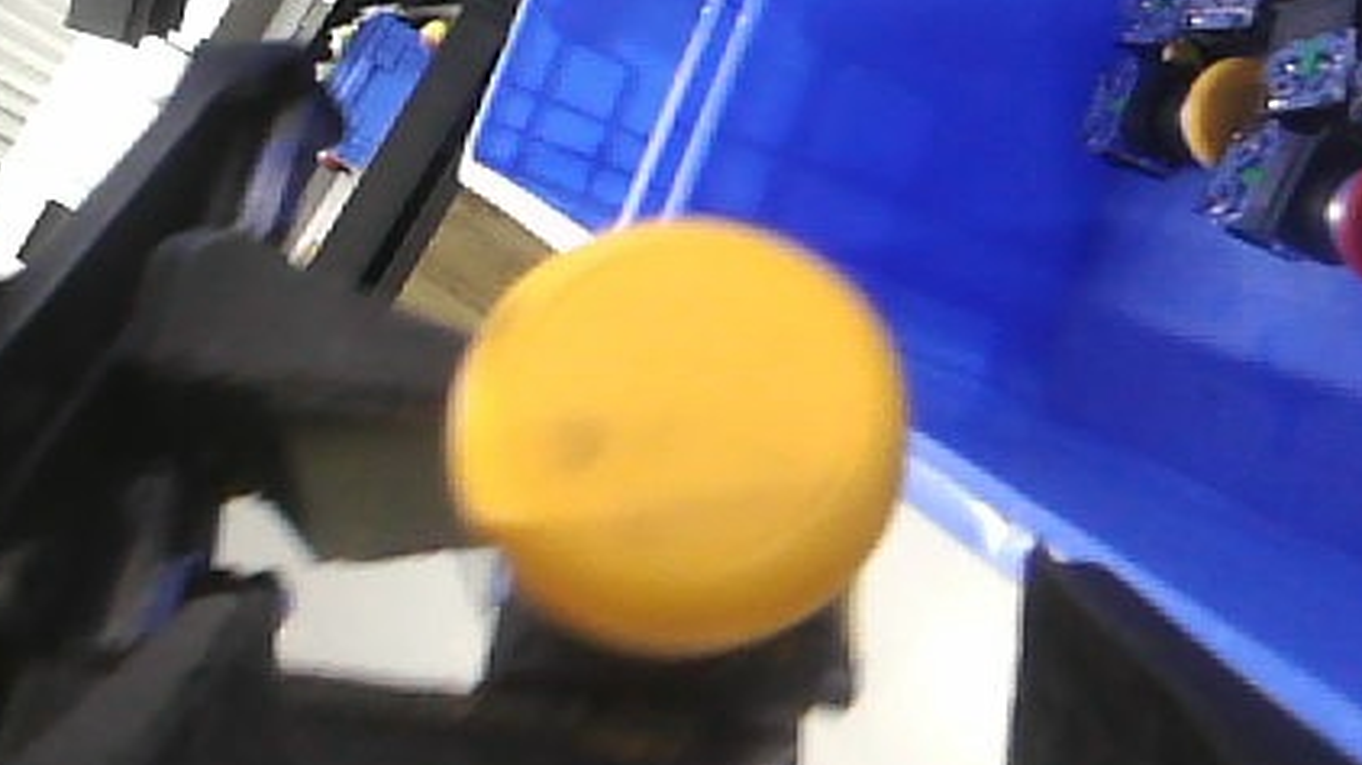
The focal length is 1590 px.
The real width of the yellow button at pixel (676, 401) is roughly 4 centimeters.
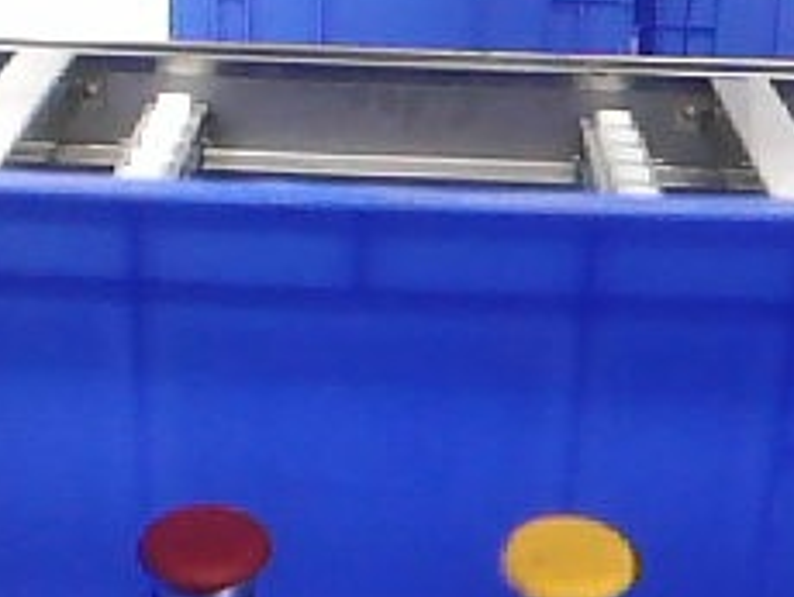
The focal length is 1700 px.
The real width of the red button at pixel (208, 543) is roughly 4 centimeters.
